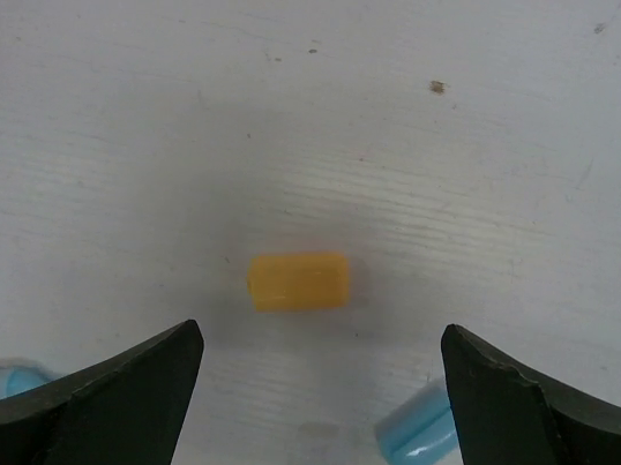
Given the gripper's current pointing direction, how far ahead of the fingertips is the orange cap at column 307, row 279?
0.036 m
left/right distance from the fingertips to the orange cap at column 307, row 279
0.007 m left
